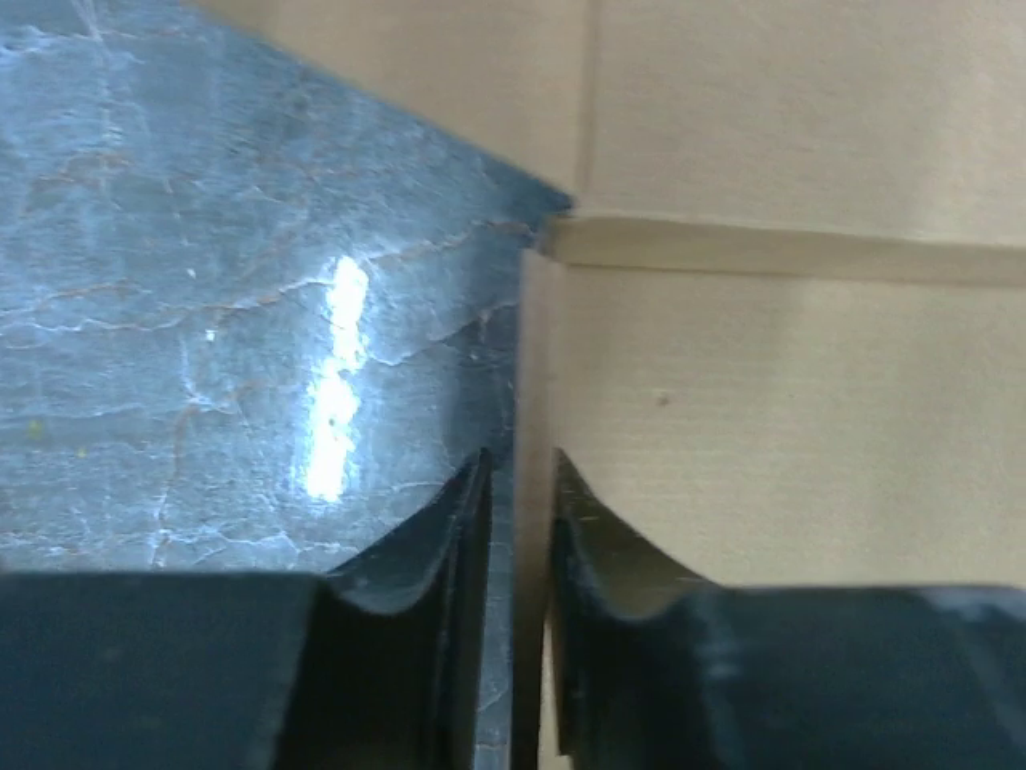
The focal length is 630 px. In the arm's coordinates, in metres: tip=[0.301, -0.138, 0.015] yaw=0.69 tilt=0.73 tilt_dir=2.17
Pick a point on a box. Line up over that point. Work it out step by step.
Box: pixel (775, 337)
Where the gripper would land: (513, 460)
Error right in the picture ≈ 0.062 m
Error up in the picture ≈ 0.030 m
Picture right, in the arm's axes = (cos(yaw), sin(yaw)) = (cos(0.69), sin(0.69)) = (0.771, 0.637)
Picture up, in the arm's axes = (-sin(yaw), cos(yaw)) = (-0.637, 0.771)
Move = error right · picture right + error up · picture up = 0.062 · (0.771, 0.637) + 0.030 · (-0.637, 0.771) = (0.029, 0.063) m
Target = tip + move = (0.301, -0.138) + (0.029, 0.063) = (0.330, -0.075) m
Length of the move = √(0.029² + 0.063²) = 0.069 m
Already lined up (within 0.02 m)? 0.069 ≥ 0.02, so no
